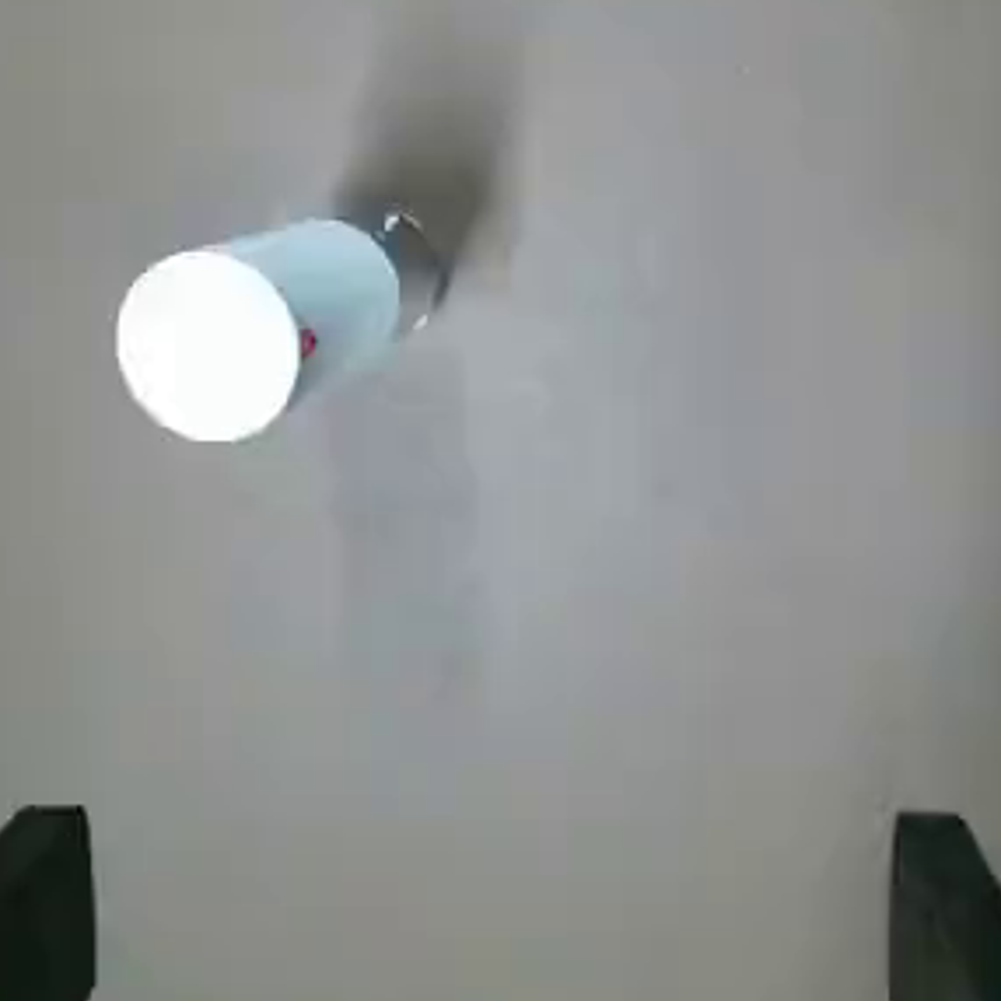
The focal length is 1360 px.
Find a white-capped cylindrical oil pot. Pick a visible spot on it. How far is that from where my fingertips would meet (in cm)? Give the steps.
Where the fingertips would meet: at (501, 831), depth ≈ 15.6 cm
White-capped cylindrical oil pot: at (236, 327), depth ≈ 41.5 cm
Forward = object depth - fingertip depth = 41.5 - 15.6 = 25.9 cm
Right of the fingertips ≈ -9.5 cm
Down from the fingertips ≈ -7.0 cm
Straight-line distance = sqrt(forward^2 + right^2 + down^2) = sqrt(25.9^2 + (-9.5)^2 + (-7.0)^2) = 28.5 cm
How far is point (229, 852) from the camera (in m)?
0.66
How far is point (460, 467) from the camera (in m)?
0.60
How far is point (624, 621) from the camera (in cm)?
60.2
